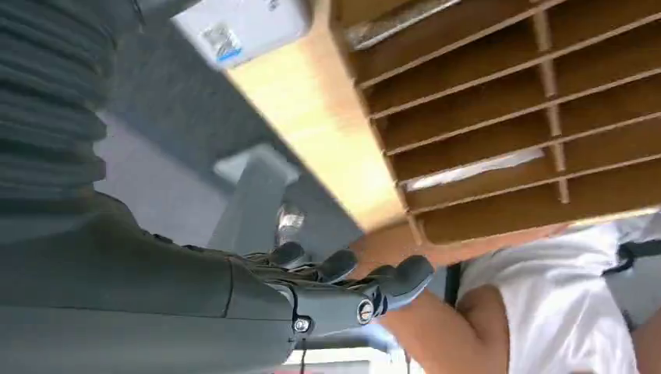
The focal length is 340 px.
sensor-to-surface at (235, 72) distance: 29.7 centimetres
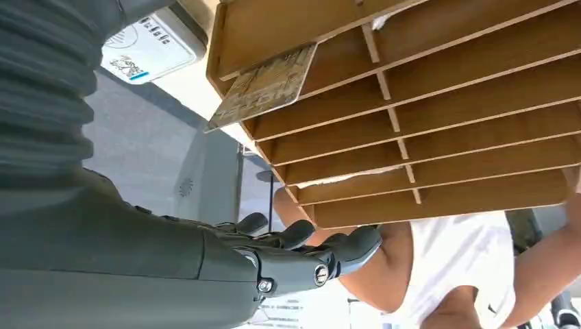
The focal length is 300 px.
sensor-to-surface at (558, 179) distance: 21.1 centimetres
